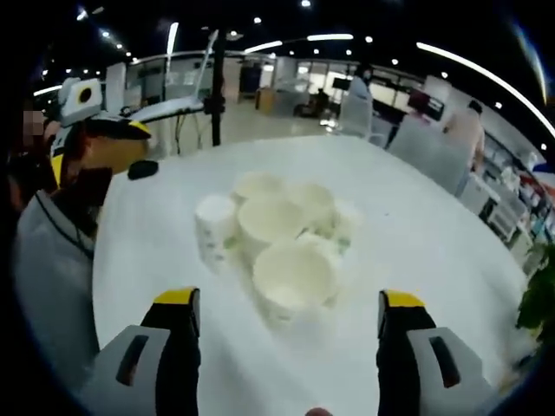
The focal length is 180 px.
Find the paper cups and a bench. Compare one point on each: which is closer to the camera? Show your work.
Paper cups: at (276, 237), depth ≈ 18.6 cm
Bench: at (434, 233), depth ≈ 36.4 cm
Comparison: 18.6 < 36.4
Answer: paper cups
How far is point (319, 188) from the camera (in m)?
0.269
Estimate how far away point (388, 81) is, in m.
3.731
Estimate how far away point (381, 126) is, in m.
3.454
